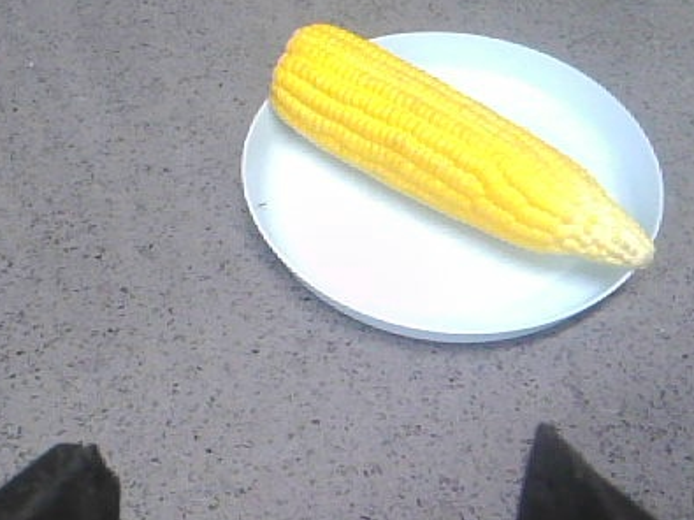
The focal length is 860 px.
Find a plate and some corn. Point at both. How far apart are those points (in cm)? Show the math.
Plate: at (404, 267), depth ≈ 36.5 cm
Corn: at (373, 109), depth ≈ 36.4 cm
Gap in the image plane ≈ 6.8 cm
Depth gap = 36.5 − 36.4 = 0.1 cm
Total distance = √(gap in the image plane² + depth gap²) = √(6.8² + 0.1²) = 6.8 cm
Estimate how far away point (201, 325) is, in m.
0.351
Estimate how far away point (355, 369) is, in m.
0.340
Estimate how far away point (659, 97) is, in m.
0.438
